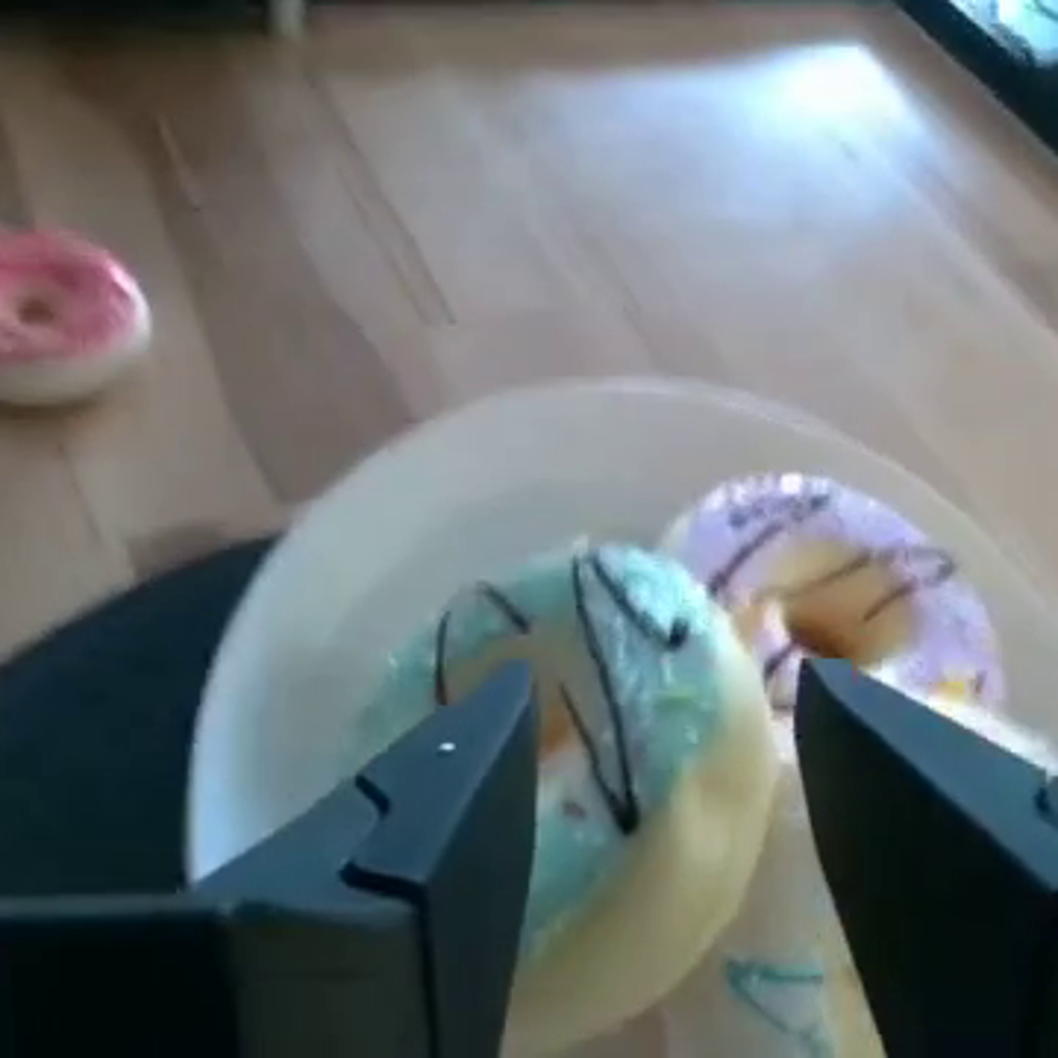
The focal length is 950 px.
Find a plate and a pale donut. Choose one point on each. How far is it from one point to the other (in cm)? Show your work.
Plate: at (565, 459), depth ≈ 23.7 cm
Pale donut: at (656, 765), depth ≈ 13.2 cm
Offset across the image ≈ 5.2 cm
Depth offset = 23.7 − 13.2 = 10.5 cm
Distance = √(offset across the image² + depth offset²) = √(5.2² + 10.5²) = 11.7 cm
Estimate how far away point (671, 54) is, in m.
0.404
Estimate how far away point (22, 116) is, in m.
0.289
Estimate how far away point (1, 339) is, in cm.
22.1
